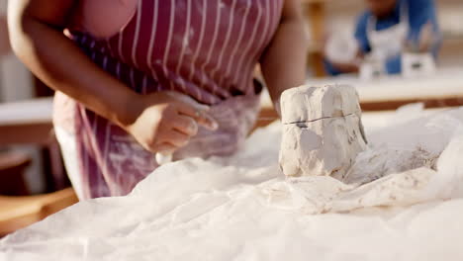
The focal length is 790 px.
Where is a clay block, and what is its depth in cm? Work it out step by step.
Pixel: (321, 130)
Endpoints: (308, 175), (332, 86)
Size in the image = sqrt((332 - 308)^2 + (175 - 86)^2) = 92 px
Real size ≈ 14.0 cm
Distance = focal length * real size / size in the image = 790 * 14.0 / 92 = 120.2 cm
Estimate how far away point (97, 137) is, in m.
1.640
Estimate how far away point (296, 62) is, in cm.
169.5
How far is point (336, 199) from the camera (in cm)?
111.2
